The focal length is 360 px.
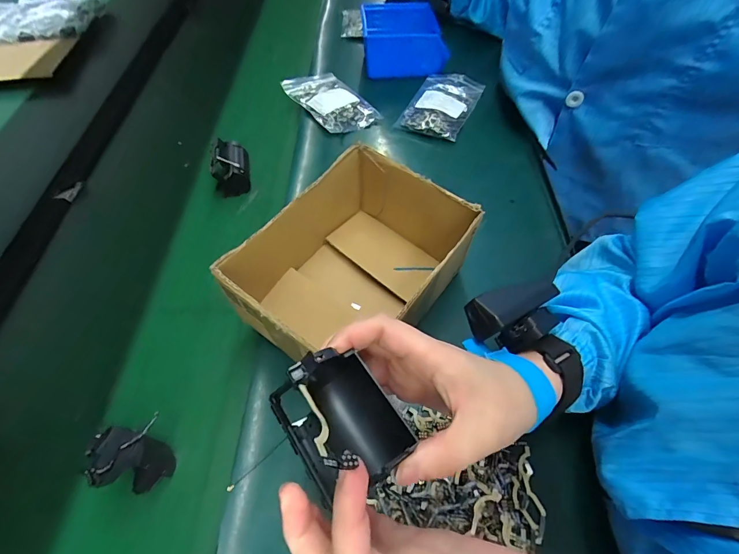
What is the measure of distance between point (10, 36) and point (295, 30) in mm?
739

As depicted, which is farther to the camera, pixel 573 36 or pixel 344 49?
pixel 344 49

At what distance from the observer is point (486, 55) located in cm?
66.2

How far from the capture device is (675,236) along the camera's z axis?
27.3cm

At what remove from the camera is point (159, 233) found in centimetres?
61.2

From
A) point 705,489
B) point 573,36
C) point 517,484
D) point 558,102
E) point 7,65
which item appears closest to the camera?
point 705,489

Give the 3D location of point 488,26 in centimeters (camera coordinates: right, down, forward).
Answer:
(21.8, -46.0, 66.7)

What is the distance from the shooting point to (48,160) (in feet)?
2.422

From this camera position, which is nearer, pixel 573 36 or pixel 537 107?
pixel 573 36

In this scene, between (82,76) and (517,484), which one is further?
(82,76)

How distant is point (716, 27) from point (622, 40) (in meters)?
0.077

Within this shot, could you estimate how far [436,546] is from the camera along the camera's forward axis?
18.7 cm

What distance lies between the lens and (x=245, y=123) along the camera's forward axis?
638mm

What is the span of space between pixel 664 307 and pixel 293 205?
309 millimetres

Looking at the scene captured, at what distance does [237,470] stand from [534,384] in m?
0.252

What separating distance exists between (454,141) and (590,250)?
0.261m

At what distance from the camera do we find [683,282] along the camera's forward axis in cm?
25.0

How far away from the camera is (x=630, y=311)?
0.284 m

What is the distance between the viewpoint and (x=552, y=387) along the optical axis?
0.239 meters

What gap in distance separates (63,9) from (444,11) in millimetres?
805

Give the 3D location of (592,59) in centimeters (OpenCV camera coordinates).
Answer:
(26.2, -25.6, 42.7)

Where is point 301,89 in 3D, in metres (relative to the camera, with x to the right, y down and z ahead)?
(-0.111, -0.306, 0.592)

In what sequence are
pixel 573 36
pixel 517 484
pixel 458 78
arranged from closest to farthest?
pixel 517 484
pixel 573 36
pixel 458 78
